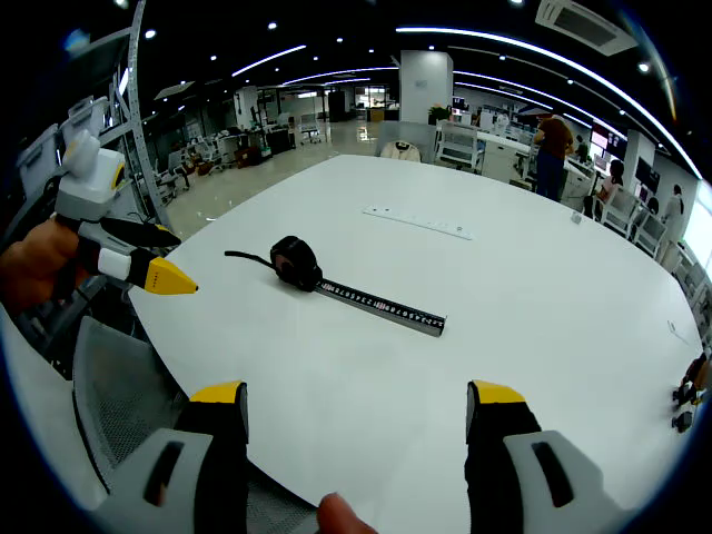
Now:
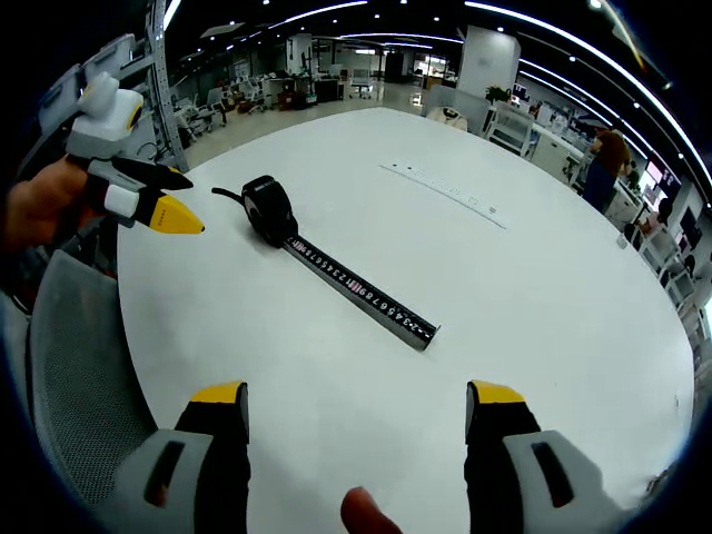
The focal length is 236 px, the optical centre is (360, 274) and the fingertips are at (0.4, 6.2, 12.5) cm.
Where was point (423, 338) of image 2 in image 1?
[438, 327]
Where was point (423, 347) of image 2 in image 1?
[439, 333]
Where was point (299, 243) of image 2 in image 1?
[327, 284]
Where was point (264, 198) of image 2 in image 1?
[295, 254]
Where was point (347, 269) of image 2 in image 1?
[371, 295]
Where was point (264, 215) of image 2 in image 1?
[296, 267]
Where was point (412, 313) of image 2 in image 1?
[425, 313]
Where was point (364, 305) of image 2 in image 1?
[391, 316]
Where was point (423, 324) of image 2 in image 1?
[434, 318]
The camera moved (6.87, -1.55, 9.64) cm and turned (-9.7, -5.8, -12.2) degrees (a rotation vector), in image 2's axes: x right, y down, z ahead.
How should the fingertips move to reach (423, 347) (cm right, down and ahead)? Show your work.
Same point in image 1: (439, 333)
Lens distortion: too large to triangulate
Depth ≈ 22.1 cm
Right of the camera ≈ 6.3 cm
Down from the camera ≈ 7.3 cm
Offset = (right, down, depth) - fingertips = (6.3, 7.3, 22.1) - (0.4, 6.2, 12.5) = (5.9, 1.1, 9.6) cm
Between the fingers? no
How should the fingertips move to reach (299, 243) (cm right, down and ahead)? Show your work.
Same point in image 1: (327, 284)
Lens distortion: small
Without the rotation = (327, 284) rotated by (9.7, 5.8, 12.2) degrees = (354, 240)
Shift in x = 354 - 299 = 55 px
Pixels from centre = 354 - 360 = -6 px
Depth = (focal length × move right - pixels from centre × move ahead) / shift = (236 × 6.87 - (-6) × 9.64) / 55 = (1621.32 - (-57.84)) / 55 = 1679.16 / 55 = 30.5 cm
Right of the camera = (x - centre x) × depth / focal length = (299 - 360) × 30.5 / 236 = -7.9 cm
Down from the camera = (y - centre y) × depth / focal length = (243 - 274) × 30.5 / 236 = -4.0 cm
Offset = (right, down, depth) - fingertips = (-7.9, -4.0, 30.5) - (0.4, 6.2, 12.5) = (-8.3, -10.2, 18.0) cm
Between the fingers? no
